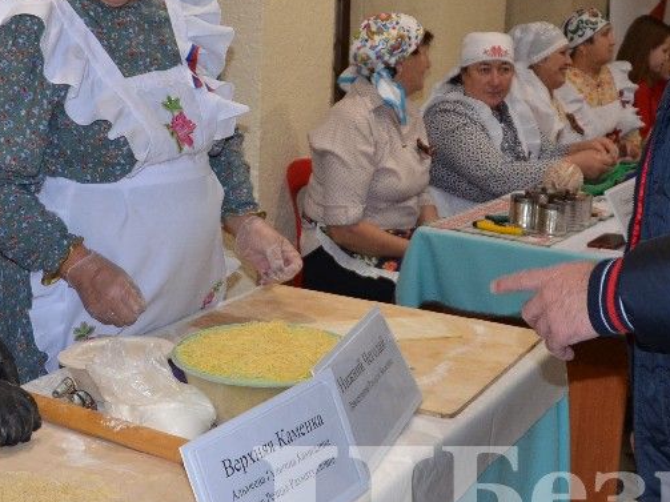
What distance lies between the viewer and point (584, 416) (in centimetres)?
326

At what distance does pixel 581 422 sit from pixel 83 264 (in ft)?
5.64

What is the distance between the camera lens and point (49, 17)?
208 centimetres

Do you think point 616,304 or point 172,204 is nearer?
point 616,304

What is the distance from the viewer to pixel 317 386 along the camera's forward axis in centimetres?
140

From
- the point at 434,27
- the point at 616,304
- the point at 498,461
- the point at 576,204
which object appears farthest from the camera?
the point at 434,27

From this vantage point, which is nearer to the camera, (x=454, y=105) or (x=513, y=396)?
(x=513, y=396)

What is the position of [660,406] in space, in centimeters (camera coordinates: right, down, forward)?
(39, 19, 142)

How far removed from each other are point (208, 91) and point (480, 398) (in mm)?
942

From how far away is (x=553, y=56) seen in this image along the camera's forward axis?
525 centimetres

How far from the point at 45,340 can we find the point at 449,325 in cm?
77

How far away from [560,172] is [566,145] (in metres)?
1.06

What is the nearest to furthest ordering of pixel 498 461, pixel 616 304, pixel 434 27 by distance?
pixel 616 304, pixel 498 461, pixel 434 27

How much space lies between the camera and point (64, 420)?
1.54 meters

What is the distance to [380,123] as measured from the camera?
3.82m

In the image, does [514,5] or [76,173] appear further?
[514,5]

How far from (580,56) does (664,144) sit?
4.35 m

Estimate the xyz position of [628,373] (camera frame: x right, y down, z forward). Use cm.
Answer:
(81, 34, 326)

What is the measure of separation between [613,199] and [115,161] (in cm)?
181

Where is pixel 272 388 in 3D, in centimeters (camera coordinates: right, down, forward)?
(-8, 18, 153)

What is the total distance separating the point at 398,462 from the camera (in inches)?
59.2

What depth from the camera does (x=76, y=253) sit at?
2.08 meters

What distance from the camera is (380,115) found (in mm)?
3832
